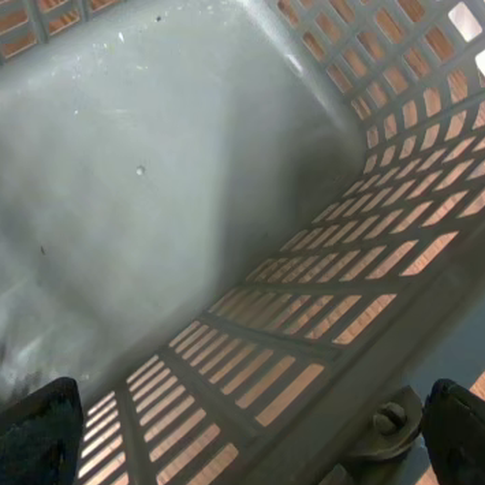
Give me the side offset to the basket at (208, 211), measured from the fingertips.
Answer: With respect to the gripper tips, the lateral displacement of the basket at (208, 211) is 3 centimetres to the left.
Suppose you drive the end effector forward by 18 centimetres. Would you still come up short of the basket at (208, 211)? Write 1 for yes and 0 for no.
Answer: 1
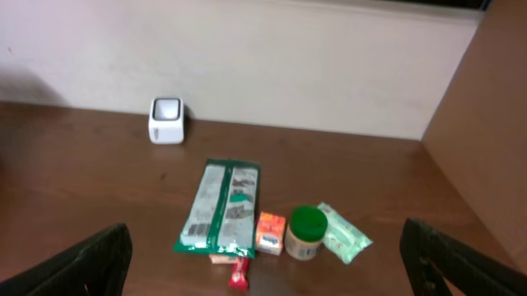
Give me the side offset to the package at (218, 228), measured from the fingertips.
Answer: With respect to the gripper tips, the lateral displacement of the package at (218, 228) is 8 centimetres to the left.
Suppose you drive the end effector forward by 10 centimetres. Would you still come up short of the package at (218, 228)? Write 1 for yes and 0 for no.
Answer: 1
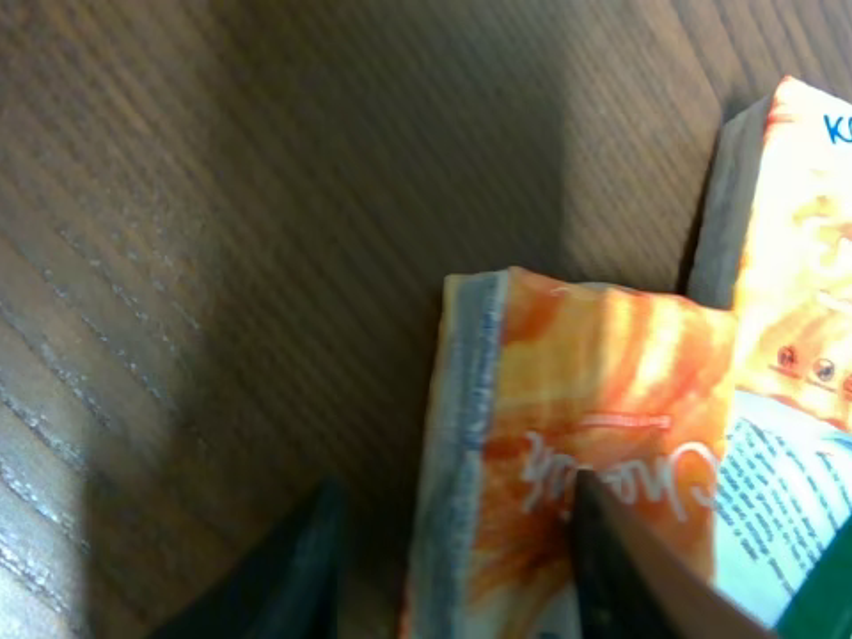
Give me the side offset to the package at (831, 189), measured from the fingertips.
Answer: With respect to the gripper tips, the lateral displacement of the package at (831, 189) is 8 centimetres to the right.
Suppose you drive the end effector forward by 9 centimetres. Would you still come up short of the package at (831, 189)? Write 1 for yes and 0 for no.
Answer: 0
